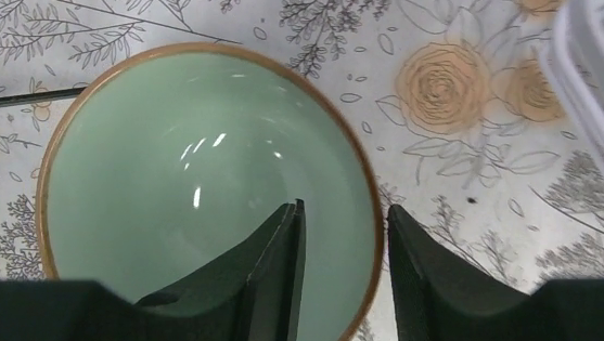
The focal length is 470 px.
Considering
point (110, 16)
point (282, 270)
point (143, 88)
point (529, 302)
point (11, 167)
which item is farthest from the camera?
point (11, 167)

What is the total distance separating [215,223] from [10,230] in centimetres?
13.0

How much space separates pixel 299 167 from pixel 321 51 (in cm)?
5.8

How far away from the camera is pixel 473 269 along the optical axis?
0.089 m

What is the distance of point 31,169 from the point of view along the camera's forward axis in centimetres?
24.5

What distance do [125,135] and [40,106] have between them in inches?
3.91

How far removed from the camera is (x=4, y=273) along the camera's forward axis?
0.256 metres

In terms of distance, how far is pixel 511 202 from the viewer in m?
0.191

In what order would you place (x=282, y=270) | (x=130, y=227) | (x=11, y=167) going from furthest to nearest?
(x=11, y=167) > (x=130, y=227) > (x=282, y=270)

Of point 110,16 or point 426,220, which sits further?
point 110,16

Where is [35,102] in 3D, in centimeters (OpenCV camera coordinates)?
(-13.0, -3.4, 24.1)

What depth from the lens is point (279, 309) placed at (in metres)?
0.110

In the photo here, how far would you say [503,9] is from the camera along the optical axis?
0.601 ft

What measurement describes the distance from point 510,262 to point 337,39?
12.2 cm

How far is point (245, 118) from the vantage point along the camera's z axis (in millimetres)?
174

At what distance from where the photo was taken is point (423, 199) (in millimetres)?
200

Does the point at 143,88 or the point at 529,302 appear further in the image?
the point at 143,88

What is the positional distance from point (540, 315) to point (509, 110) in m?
0.169

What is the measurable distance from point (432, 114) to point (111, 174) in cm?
12.8

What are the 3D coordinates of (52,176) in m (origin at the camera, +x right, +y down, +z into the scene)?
(-0.083, 0.002, 0.165)

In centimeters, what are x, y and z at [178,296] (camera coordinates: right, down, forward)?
(-1.9, 2.0, 7.7)

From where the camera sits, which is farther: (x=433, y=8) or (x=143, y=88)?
(x=433, y=8)

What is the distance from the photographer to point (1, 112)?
246mm
